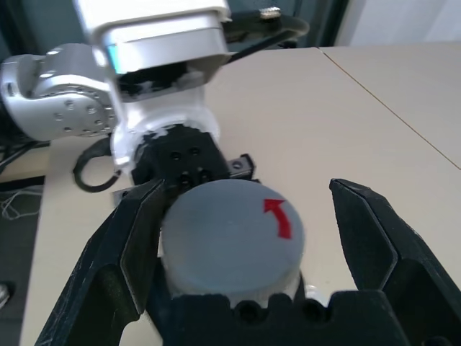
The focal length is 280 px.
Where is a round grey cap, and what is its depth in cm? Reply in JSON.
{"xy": [233, 233], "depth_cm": 10.8}
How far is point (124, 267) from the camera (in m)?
0.078
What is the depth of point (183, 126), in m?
0.185
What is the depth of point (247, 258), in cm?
10.1
